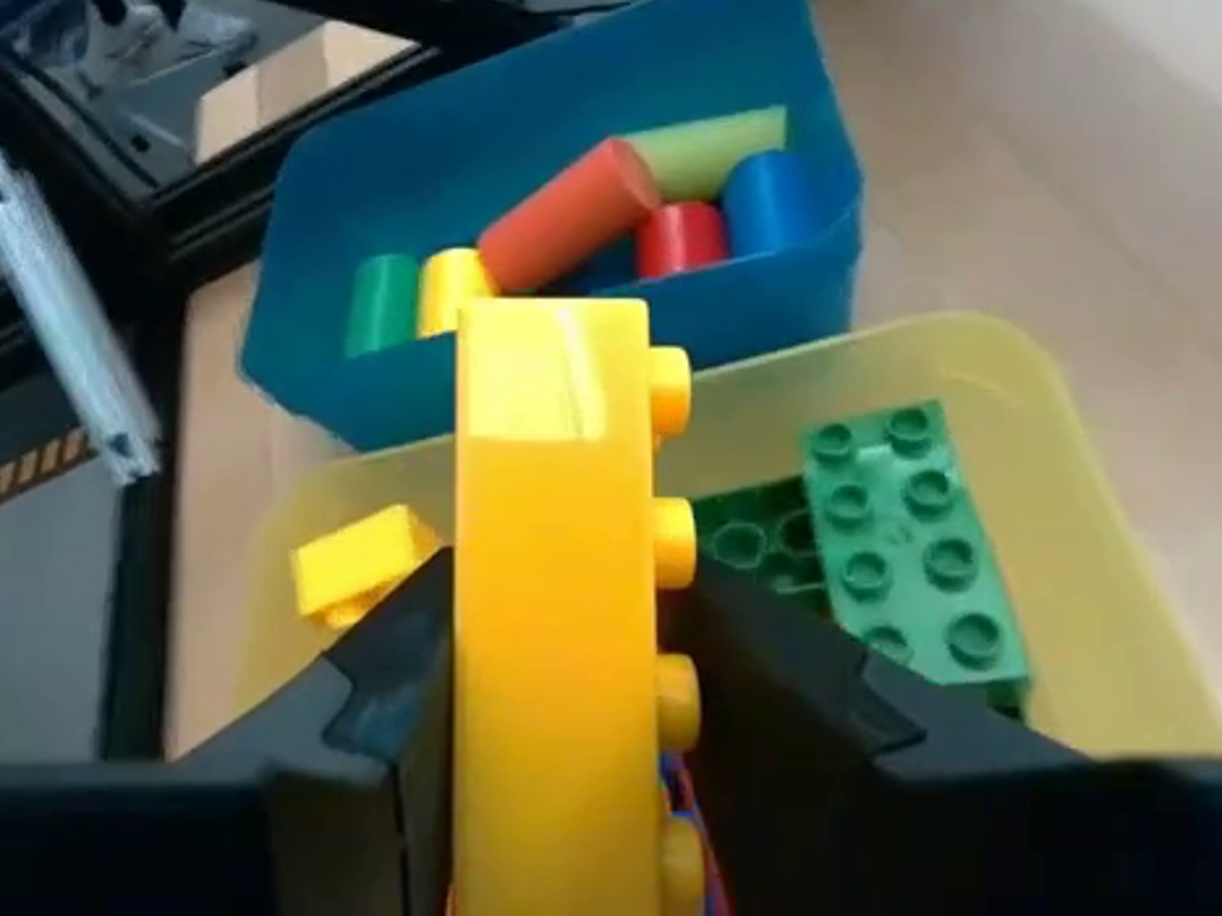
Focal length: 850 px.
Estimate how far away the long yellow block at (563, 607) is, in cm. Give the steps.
True size: about 1.9 cm
Edge pixels: (453, 607), (655, 607)
Size in pixels = 655 - 453 = 202 px
Distance from the camera = focal length * true size / size in pixels = 850 * 1.9 / 202 = 8.0 cm
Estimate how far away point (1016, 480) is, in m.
0.217
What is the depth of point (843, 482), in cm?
18.5
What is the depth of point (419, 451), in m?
0.242
